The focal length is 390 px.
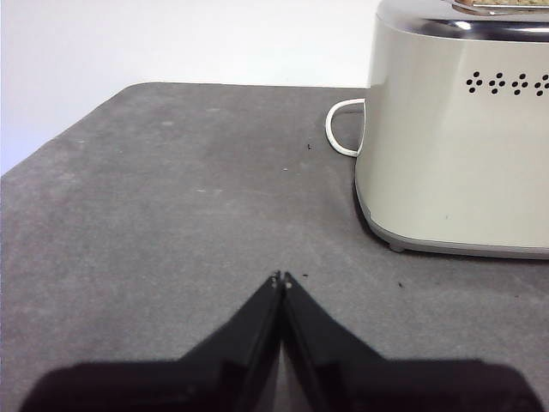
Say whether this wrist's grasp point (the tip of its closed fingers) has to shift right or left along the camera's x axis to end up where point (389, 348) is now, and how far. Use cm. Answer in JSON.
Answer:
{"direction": "right", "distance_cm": 7.0}

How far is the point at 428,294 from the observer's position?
0.950 ft

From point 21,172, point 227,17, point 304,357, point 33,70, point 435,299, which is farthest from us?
point 33,70

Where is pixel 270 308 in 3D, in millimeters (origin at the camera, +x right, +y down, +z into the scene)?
(-3, 27, 103)

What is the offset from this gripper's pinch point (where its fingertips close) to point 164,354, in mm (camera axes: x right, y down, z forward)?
(-74, 67, 116)

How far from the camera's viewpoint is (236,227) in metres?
0.36

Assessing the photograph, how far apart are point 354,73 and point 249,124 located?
0.925ft

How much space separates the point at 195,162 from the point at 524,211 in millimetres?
343

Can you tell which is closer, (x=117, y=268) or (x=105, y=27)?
(x=117, y=268)

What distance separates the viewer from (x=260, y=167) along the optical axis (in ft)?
1.51

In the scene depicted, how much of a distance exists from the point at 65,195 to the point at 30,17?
0.47 m

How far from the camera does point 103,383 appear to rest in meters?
0.05

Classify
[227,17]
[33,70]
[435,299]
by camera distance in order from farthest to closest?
[33,70]
[227,17]
[435,299]

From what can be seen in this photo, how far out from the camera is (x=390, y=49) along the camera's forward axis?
0.873ft

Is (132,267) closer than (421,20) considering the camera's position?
No

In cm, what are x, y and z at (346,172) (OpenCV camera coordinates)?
(7.6, -4.0, 45.2)

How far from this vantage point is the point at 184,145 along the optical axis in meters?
0.51

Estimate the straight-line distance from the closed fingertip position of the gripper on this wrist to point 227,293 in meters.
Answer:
0.17

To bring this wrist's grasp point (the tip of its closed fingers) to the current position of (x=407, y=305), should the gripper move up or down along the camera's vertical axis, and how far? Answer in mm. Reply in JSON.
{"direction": "down", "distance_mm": 44}

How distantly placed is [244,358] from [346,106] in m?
0.59

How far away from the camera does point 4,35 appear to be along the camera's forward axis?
2.286 ft

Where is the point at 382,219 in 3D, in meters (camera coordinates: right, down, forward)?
(0.082, 0.010, 0.315)

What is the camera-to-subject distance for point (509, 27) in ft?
0.73

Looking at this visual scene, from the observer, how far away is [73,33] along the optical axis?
0.70 meters

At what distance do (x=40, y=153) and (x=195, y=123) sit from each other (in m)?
0.20

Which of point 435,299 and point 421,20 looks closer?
point 421,20

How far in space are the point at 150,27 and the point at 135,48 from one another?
50 mm
